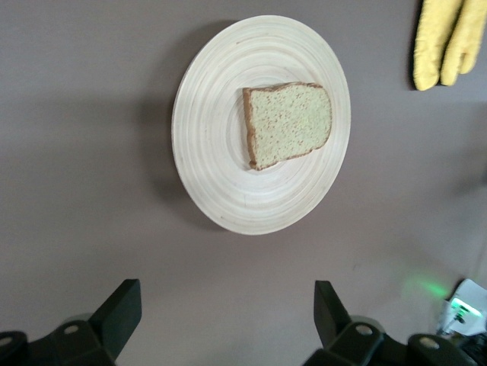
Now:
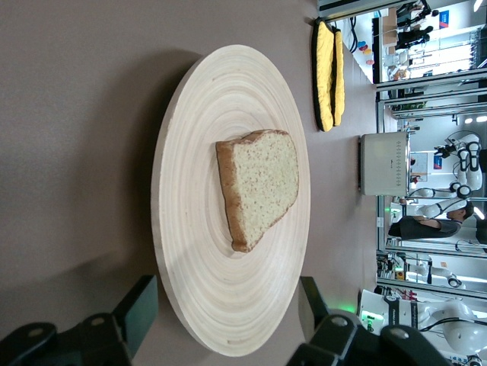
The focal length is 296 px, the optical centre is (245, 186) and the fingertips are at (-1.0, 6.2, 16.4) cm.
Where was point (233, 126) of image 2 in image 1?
[263, 77]
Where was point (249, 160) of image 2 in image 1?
[268, 104]
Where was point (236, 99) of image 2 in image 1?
[267, 56]
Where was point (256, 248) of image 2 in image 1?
[274, 173]
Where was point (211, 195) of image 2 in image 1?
[234, 124]
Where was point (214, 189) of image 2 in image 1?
[237, 121]
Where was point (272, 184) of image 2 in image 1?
[294, 127]
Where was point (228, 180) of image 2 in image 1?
[247, 116]
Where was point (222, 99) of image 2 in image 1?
[250, 56]
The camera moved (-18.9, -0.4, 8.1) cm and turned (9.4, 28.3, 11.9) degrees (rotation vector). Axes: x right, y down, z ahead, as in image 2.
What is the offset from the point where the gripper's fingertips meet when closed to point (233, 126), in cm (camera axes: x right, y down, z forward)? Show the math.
In image 1: (263, 77)
Lens distortion: small
With the camera's turn undone = (263, 77) rotated by (-9.4, -28.3, -11.9) degrees = (91, 136)
Shift in x = 91 − 233 = -142 px
Pixels from centre = 91 − 245 = -154 px
Depth = (focal length × move right − pixels from centre × move ahead) / shift = (296 × (-18.9) − (-154) × 8.1) / (-142) = (-5594.4 − (-1247.4)) / (-142) = -4347 / (-142) = 30.6 cm
Right of the camera = (x − centre x) × depth / focal length = (233 − 245) × 30.6 / 296 = -1.2 cm
Down from the camera = (y − centre y) × depth / focal length = (126 − 186) × 30.6 / 296 = -6.2 cm
From the fingertips = (right, down, depth) − fingertips = (-1.2, -6.2, 30.6) − (-1.0, 6.2, 16.4) = (-0.2, -12.4, 14.2) cm
Is that point where the fingertips would close? no
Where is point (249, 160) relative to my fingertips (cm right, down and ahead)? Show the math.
In image 1: (268, 104)
Lens distortion: small
With the camera's turn undone = (268, 104) rotated by (-9.4, -28.3, -11.9) degrees = (102, 162)
Shift in x = 102 − 249 = -147 px
Pixels from centre = 102 − 245 = -143 px
Depth = (focal length × move right − pixels from centre × move ahead) / shift = (296 × (-18.9) − (-143) × 8.1) / (-147) = (-5594.4 − (-1158.3)) / (-147) = -4436.1 / (-147) = 30.2 cm
Right of the camera = (x − centre x) × depth / focal length = (249 − 245) × 30.2 / 296 = 0.4 cm
Down from the camera = (y − centre y) × depth / focal length = (160 − 186) × 30.2 / 296 = -2.7 cm
From the fingertips = (right, down, depth) − fingertips = (0.4, -2.7, 30.2) − (-1.0, 6.2, 16.4) = (1.4, -8.9, 13.8) cm
Is that point where the fingertips would close? no
